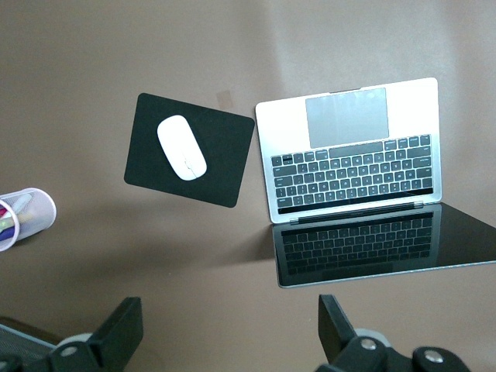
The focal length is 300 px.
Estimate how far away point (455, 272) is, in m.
0.55
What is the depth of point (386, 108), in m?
0.50
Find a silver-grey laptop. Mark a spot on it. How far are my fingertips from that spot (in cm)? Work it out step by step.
Where the fingertips would meet: at (231, 302), depth ≈ 16.4 cm
Silver-grey laptop: at (346, 151), depth ≈ 51.3 cm
Ahead = object depth - fingertip depth = 51.3 - 16.4 = 34.9 cm
Right of the fingertips ≈ 17.5 cm
Down from the fingertips ≈ -12.7 cm
Distance = √(ahead² + right² + down²) = √(34.9² + 17.5² + (-12.7)²) = 41.1 cm
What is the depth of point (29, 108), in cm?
52.2
